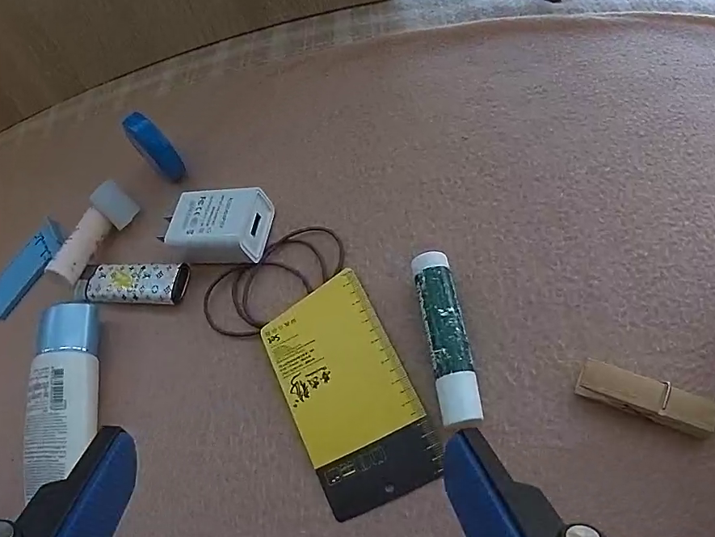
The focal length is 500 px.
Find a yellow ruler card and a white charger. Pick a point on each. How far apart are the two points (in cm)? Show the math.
Yellow ruler card: at (355, 403), depth ≈ 19.7 cm
White charger: at (215, 225), depth ≈ 23.8 cm
Offset across the image ≈ 10.0 cm
Depth offset = 23.8 - 19.7 = 4.1 cm
Total distance = √(offset across the image² + depth offset²) = √(10.0² + 4.1²) = 10.8 cm
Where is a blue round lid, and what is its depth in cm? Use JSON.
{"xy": [148, 141], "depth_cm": 26.3}
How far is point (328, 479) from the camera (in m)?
0.189
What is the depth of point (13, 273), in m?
0.330
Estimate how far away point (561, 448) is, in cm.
15.9
